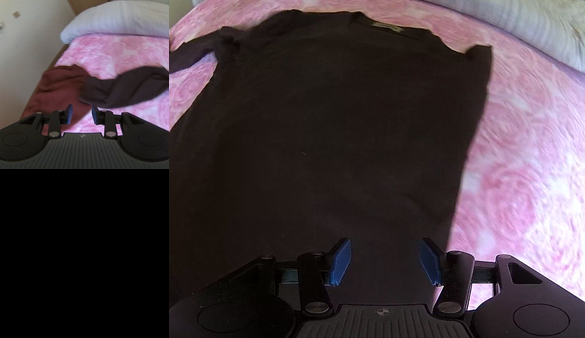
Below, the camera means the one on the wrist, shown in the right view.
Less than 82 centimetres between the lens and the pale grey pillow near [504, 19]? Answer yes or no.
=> Yes.
